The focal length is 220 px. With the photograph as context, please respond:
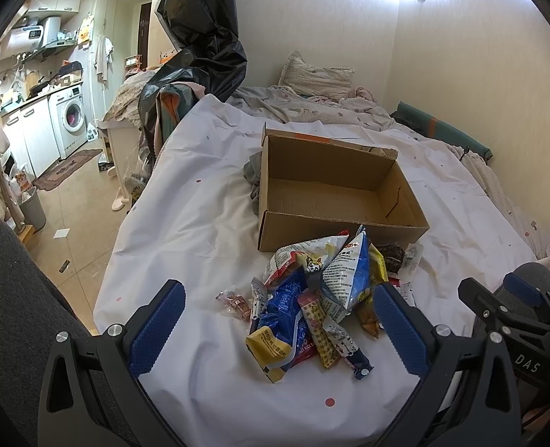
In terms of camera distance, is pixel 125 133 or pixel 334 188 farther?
pixel 125 133

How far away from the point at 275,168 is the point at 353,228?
0.213 m

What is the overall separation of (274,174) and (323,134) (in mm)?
535

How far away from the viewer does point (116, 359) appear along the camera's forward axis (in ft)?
0.157

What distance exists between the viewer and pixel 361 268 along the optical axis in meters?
0.234

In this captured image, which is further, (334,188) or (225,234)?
(334,188)

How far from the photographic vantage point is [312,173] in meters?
0.454

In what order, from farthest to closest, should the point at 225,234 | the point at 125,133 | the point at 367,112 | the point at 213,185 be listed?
the point at 367,112
the point at 125,133
the point at 213,185
the point at 225,234

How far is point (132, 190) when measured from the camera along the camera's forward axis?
0.688 metres

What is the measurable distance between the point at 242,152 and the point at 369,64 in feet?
5.582

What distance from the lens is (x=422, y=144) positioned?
0.836 metres

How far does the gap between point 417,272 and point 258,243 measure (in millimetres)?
292

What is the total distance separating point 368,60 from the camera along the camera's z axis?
141.9cm

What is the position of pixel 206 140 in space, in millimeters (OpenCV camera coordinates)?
(-185, -222, 546)

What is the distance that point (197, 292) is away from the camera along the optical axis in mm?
278

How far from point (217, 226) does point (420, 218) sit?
36.5 cm

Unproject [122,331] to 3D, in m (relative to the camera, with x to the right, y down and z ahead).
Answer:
(-0.057, 0.041, 0.062)

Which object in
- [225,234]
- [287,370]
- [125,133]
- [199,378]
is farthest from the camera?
[125,133]

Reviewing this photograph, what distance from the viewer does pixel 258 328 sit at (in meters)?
0.200

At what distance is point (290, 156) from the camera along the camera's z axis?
41.8cm

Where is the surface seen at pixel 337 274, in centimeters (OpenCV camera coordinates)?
(7.0, 5.7, 23.8)

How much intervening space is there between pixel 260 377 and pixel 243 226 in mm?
252

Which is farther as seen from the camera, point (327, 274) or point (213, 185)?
point (213, 185)
